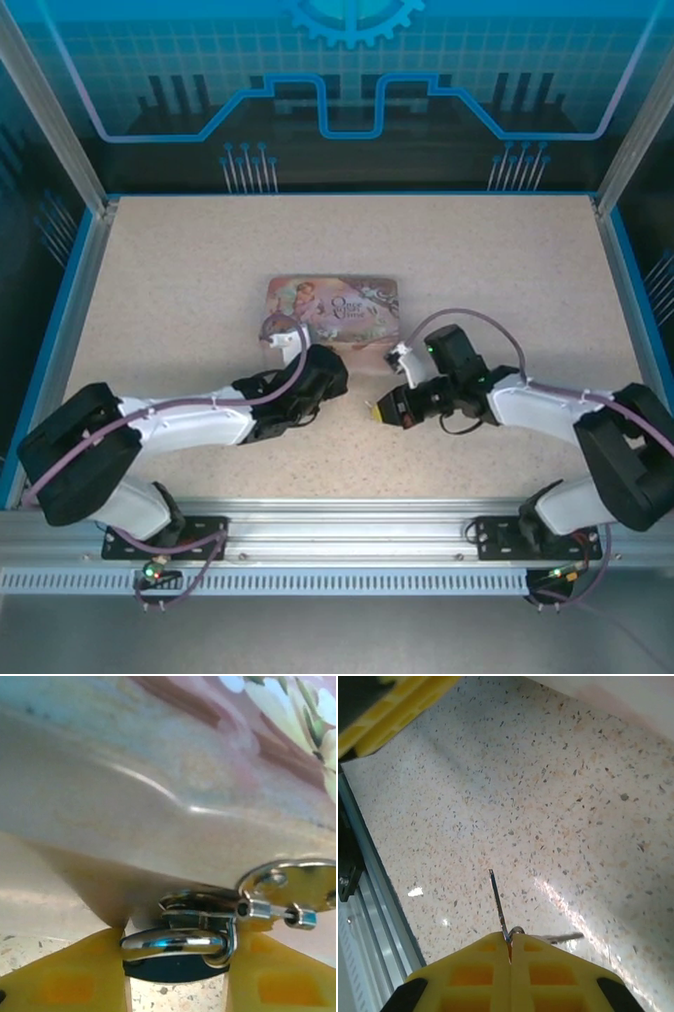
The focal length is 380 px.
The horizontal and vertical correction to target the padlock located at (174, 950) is 0.0 inches left and 0.7 inches up.
